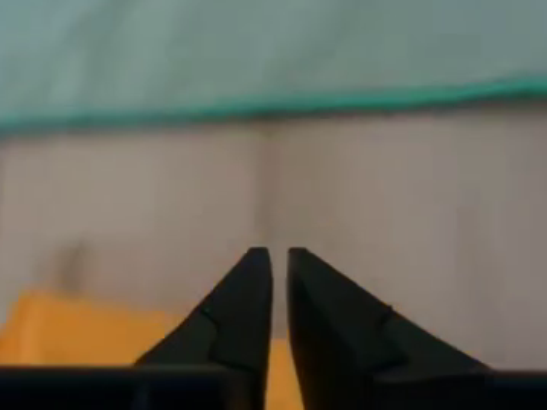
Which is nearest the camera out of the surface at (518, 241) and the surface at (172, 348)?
The surface at (172, 348).
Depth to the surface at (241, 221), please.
178 millimeters.
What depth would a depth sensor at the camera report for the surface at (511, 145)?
169 millimeters.
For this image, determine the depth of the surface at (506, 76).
176 millimeters.
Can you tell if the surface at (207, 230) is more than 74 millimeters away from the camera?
Yes.
